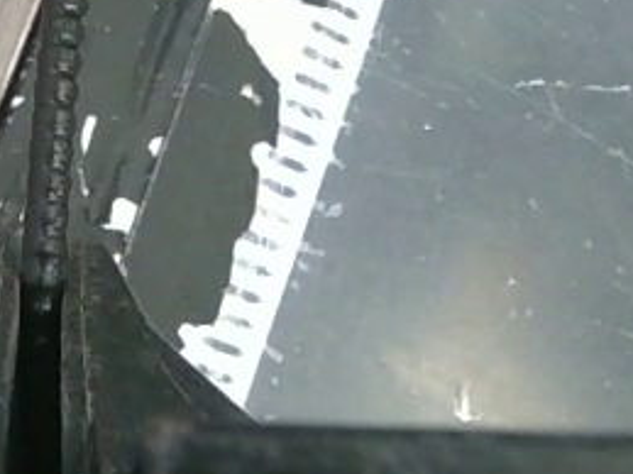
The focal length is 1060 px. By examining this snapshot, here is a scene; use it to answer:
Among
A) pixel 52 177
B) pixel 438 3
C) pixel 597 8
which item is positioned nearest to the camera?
pixel 52 177

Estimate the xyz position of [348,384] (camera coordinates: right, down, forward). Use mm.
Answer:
(10, 58, 444)

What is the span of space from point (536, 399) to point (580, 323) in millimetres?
38

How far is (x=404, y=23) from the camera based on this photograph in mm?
449

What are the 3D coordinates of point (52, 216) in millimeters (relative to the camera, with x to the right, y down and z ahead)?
(-30, -2, 119)

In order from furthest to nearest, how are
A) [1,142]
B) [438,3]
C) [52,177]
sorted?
[438,3] → [1,142] → [52,177]

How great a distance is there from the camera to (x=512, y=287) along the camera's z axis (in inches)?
18.81

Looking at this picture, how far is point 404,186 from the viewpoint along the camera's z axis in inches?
17.79

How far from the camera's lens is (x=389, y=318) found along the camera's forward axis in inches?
17.78

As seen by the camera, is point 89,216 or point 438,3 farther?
point 438,3

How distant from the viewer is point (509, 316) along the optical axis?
18.80 inches

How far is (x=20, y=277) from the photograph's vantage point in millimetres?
117

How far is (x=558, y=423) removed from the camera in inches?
19.34

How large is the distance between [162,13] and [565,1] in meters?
0.18

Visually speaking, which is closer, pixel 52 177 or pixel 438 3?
pixel 52 177

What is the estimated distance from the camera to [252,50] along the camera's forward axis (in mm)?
419

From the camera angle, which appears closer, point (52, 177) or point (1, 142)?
point (52, 177)

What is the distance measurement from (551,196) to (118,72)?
19.7 centimetres

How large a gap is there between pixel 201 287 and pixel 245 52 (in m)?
0.09

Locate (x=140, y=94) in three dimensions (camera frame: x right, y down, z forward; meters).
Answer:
(-0.067, -0.054, 0.399)

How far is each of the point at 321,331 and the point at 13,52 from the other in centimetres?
16.4

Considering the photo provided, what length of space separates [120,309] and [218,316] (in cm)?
30.7

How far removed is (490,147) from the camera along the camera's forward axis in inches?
18.52
